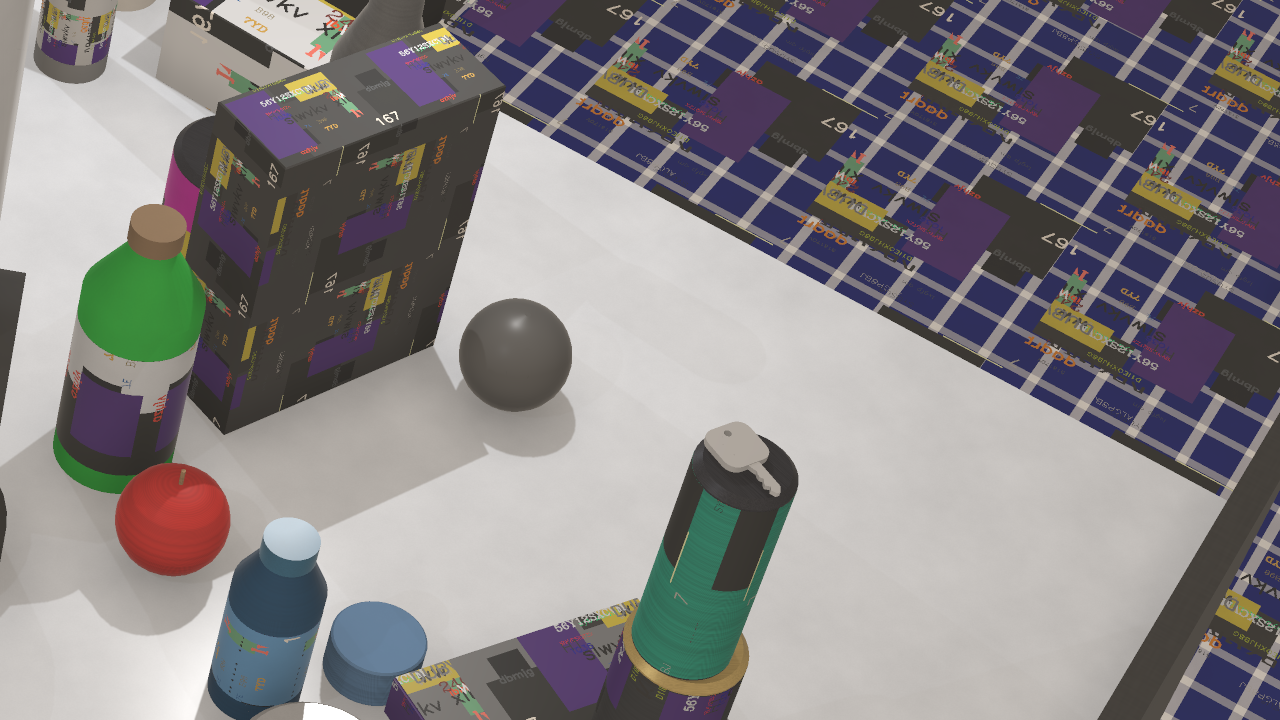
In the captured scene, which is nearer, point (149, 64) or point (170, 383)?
point (170, 383)

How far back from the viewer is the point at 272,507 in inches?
80.83

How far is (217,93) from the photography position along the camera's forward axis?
2.270 metres

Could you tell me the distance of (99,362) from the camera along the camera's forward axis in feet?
6.457

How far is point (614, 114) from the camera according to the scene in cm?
366.2

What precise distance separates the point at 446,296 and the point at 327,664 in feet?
0.909

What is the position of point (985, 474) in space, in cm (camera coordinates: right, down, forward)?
(21.0, 7.0, 221.4)

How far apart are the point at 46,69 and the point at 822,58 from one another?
1648 mm

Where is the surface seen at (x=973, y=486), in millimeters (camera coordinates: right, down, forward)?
(202, 77, 2204)

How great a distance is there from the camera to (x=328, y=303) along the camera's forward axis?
81.30 inches

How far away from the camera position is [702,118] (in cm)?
369.1

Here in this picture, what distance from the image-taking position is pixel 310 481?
6.806 feet

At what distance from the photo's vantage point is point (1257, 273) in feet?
12.229

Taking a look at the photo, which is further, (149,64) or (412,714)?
(149,64)

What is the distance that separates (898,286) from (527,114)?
0.408 m

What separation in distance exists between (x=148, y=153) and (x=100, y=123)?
37mm

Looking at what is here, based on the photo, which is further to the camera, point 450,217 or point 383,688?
point 450,217
